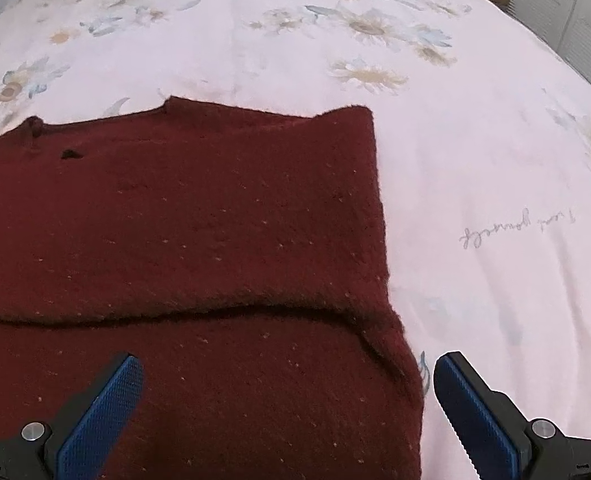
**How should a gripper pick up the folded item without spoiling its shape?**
Grip through all the layers at a folded edge and lift slowly, supporting it so it doesn't unfold.

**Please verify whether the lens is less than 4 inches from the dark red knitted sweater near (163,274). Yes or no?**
No

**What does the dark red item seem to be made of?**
It seems to be made of a soft, slightly fuzzy fabric.

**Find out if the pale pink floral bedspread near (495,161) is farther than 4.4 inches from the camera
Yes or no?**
Yes

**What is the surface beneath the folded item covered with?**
A pale cloth with a floral pattern

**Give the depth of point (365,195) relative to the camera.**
8.5 inches

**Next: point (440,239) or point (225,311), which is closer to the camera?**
Point (225,311)

